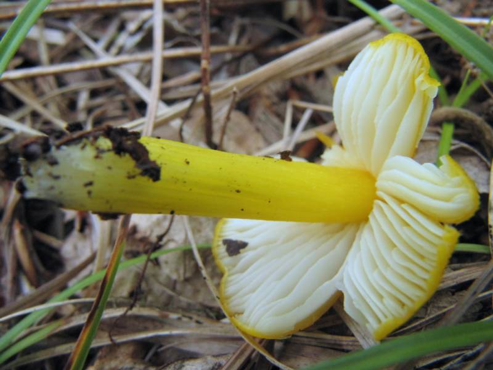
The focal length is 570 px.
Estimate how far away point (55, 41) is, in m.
0.17
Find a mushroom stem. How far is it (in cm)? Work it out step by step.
Pixel: (194, 182)
Endpoints: (24, 169), (374, 197)
Size in the image = sqrt((374 - 24)**2 + (197 - 169)**2) = 351 px
Actual size ~ 5.7 cm
Depth = focal length * actual size / size in the image = 570 * 5.7 / 351 = 9.3 cm
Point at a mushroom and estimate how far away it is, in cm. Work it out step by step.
Pixel: (296, 203)
Endpoints: (22, 191), (475, 206)
Size in the image = sqrt((475 - 22)**2 + (206 - 191)**2) = 453 px
Actual size ~ 7.7 cm
Depth = focal length * actual size / size in the image = 570 * 7.7 / 453 = 9.7 cm
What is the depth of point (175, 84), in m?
0.16
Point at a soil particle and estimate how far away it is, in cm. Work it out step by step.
Pixel: (133, 150)
Endpoints: (108, 126), (160, 177)
Size in the image = sqrt((160 - 108)**2 + (177 - 126)**2) = 73 px
Actual size ~ 1.1 cm
Depth = focal length * actual size / size in the image = 570 * 1.1 / 73 = 8.6 cm
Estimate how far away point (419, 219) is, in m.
0.09
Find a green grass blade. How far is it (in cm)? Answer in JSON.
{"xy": [445, 141], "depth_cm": 11.6}
